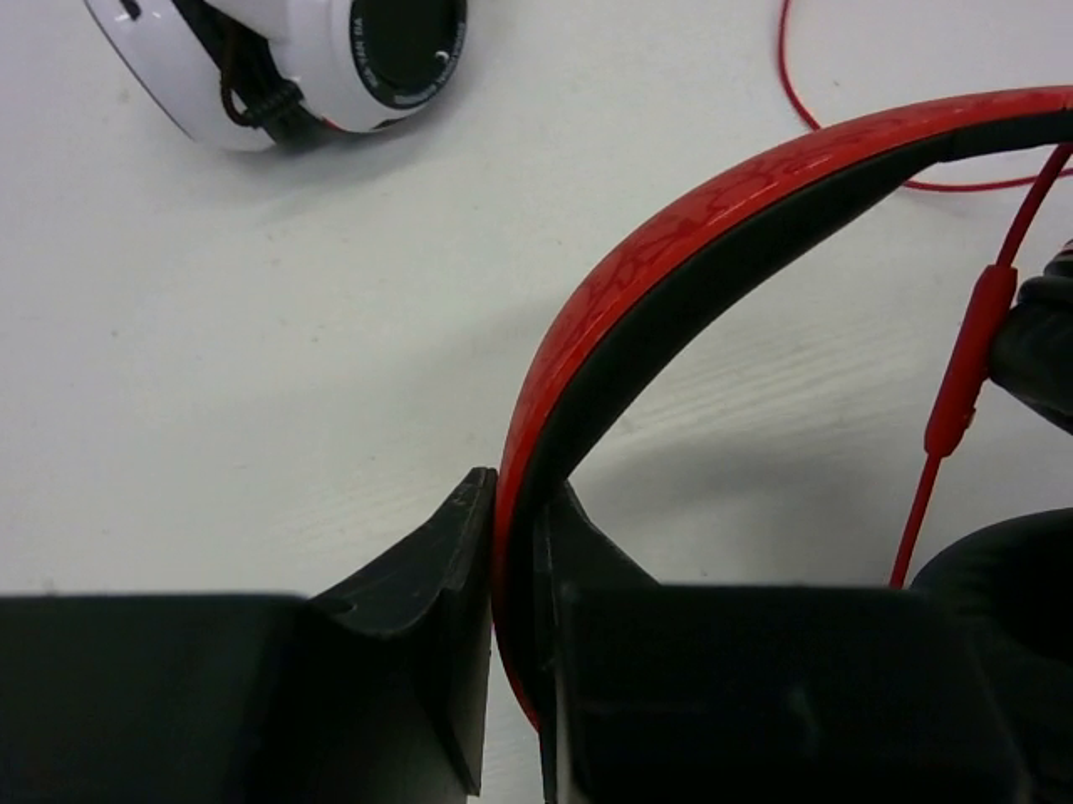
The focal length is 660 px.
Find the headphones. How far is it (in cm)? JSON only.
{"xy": [247, 74], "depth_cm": 25.1}
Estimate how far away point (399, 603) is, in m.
0.07
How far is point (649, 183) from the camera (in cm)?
29.3
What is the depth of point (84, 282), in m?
0.32
